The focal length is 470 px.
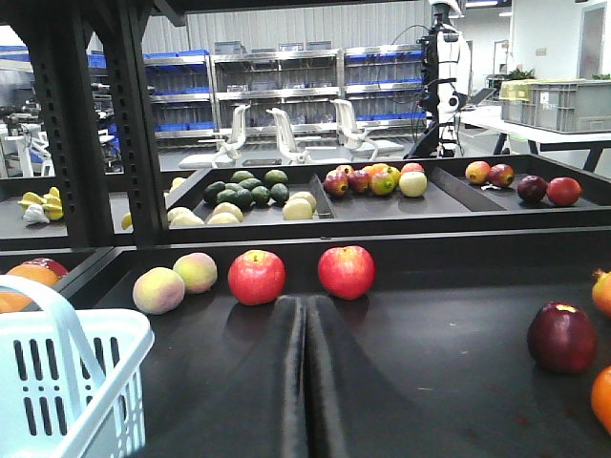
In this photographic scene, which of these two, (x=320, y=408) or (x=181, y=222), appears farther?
(x=181, y=222)

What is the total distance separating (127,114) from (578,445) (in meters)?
0.83

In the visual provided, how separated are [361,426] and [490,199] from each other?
122.3 centimetres

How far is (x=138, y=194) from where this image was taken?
3.026ft

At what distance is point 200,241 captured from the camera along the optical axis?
101.2 centimetres

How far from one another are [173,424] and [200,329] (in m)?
0.21

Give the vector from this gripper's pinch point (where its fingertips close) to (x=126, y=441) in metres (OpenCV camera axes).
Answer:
(-0.157, 0.173, 0.307)

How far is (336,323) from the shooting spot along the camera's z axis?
0.10 meters

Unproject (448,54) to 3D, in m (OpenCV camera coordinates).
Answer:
(0.698, -0.767, 2.273)

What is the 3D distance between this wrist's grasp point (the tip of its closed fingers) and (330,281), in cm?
68.1

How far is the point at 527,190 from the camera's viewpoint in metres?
1.29

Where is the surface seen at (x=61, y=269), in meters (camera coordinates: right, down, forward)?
(-0.451, 0.103, 0.895)

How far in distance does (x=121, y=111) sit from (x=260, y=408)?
35.41 inches

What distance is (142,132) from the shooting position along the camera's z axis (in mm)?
910

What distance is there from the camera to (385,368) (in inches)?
24.18

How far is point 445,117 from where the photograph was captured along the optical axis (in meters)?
2.33

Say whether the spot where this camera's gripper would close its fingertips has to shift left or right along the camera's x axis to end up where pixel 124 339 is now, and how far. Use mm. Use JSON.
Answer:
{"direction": "left", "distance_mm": 176}

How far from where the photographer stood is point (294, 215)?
1148 millimetres

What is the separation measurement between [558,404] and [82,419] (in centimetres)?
48.6

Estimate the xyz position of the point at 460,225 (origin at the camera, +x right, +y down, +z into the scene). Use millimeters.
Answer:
(336, 23, 1006)

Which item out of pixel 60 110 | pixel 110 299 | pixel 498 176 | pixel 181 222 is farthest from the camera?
pixel 498 176

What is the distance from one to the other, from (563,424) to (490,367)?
113mm

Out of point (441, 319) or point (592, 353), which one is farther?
point (441, 319)

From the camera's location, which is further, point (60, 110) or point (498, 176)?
point (498, 176)

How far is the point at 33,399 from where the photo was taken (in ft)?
1.61

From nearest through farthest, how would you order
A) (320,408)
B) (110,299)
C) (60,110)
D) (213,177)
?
(320,408)
(110,299)
(60,110)
(213,177)

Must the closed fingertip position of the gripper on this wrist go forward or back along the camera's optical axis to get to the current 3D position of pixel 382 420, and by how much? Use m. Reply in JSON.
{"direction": "back", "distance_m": 0.053}
